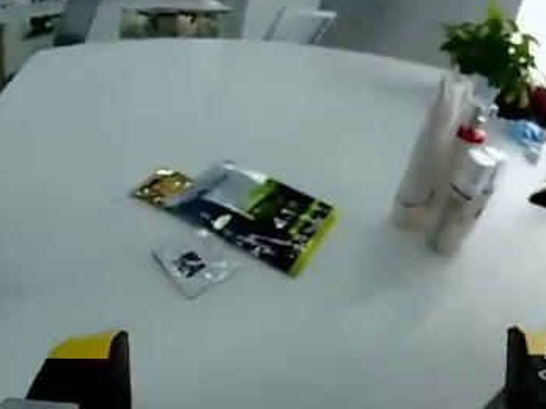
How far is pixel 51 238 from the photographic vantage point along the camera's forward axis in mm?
272

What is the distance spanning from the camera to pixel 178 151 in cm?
42.6

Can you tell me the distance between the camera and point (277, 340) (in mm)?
239

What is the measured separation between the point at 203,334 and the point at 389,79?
3.306ft

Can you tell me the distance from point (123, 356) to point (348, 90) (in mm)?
798

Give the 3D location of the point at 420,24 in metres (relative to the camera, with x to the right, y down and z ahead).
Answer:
(1.231, -1.540, 2.338)

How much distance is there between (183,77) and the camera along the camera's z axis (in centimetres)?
66.1

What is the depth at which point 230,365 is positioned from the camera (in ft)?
0.71

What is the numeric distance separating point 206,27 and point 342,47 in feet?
4.87

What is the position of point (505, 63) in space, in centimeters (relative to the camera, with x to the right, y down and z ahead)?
(71.1, -43.5, 77.8)

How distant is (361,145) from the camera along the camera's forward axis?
0.53m

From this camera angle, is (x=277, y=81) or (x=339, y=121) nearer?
(x=339, y=121)

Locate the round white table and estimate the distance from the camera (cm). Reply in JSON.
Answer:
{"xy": [85, 118], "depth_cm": 46.3}

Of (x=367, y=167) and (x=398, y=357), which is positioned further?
(x=367, y=167)

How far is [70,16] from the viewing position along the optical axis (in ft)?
4.84

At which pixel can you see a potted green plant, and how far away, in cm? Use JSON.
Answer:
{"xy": [494, 52], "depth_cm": 79.7}

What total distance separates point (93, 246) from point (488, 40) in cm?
115.3

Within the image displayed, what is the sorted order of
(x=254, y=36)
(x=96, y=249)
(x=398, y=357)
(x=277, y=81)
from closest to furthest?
(x=398, y=357)
(x=96, y=249)
(x=277, y=81)
(x=254, y=36)

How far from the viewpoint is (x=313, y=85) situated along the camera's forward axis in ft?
2.47
